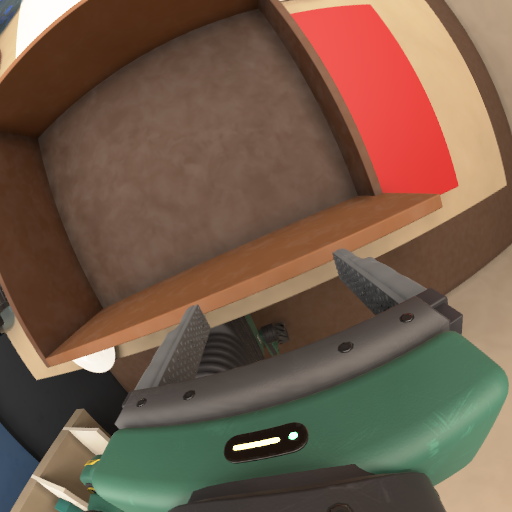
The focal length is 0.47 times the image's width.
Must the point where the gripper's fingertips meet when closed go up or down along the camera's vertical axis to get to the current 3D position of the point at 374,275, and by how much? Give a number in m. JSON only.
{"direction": "up", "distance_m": 0.018}

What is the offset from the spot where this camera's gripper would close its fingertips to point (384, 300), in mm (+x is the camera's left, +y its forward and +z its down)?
(-50, -83, -8)

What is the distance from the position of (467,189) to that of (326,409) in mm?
719

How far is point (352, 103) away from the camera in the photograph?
33.6cm

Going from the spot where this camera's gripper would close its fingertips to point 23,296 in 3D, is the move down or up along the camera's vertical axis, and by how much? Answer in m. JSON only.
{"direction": "down", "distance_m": 0.045}

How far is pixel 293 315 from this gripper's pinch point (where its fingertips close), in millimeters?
1210

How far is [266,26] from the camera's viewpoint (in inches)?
13.97

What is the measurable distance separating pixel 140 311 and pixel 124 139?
1.166ft

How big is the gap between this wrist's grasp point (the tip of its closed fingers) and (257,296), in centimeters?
33.3

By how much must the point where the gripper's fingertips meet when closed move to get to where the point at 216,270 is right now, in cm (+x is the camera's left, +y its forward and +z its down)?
(6.9, 17.1, -0.7)

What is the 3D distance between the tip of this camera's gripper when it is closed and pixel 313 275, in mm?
337

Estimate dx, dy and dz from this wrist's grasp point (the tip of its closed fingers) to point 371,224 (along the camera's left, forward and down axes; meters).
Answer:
(-0.115, 0.057, -0.063)

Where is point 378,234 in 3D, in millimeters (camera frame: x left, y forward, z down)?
(-133, 239, -23)

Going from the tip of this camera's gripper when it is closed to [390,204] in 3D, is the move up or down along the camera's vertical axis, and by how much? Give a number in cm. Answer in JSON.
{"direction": "up", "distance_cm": 9.7}

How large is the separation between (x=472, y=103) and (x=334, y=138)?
51.5 centimetres

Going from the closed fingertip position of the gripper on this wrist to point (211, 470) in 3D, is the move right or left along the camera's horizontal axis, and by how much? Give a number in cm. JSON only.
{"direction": "left", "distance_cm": 2.0}

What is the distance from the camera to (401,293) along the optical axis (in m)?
0.088

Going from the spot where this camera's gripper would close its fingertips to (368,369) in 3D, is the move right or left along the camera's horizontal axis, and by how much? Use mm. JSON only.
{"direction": "right", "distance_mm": 18}

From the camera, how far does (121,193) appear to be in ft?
1.443

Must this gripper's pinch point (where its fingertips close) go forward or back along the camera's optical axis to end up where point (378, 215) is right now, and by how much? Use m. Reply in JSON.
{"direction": "forward", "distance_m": 0.076}
